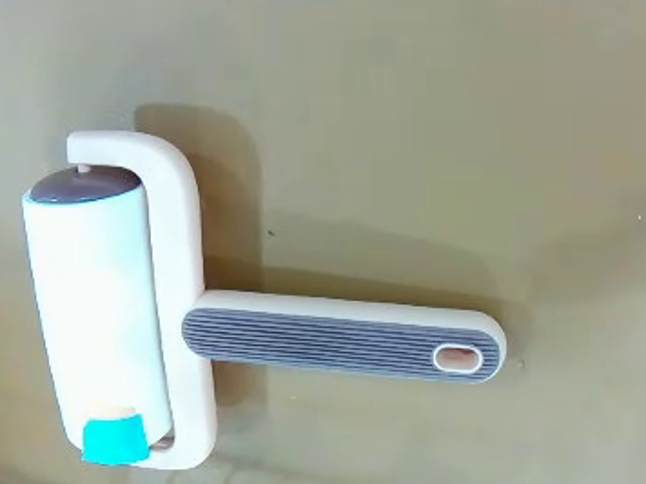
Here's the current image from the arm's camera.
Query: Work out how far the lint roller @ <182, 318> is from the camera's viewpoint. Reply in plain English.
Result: It's about 22.7 centimeters away.
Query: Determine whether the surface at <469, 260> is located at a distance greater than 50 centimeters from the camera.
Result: no
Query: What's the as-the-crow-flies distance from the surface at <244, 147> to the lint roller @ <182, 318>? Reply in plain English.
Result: 6.4 centimeters
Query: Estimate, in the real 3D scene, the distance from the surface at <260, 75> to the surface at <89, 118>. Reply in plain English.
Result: Around 7.7 centimeters.
